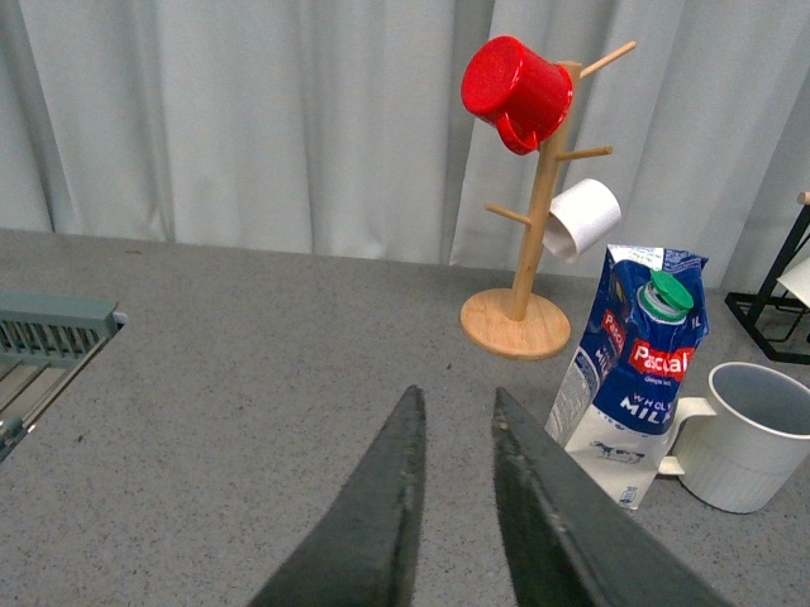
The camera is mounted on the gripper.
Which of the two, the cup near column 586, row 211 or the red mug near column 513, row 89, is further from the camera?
the cup
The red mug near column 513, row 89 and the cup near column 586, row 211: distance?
0.175 meters
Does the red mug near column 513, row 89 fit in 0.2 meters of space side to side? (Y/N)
Y
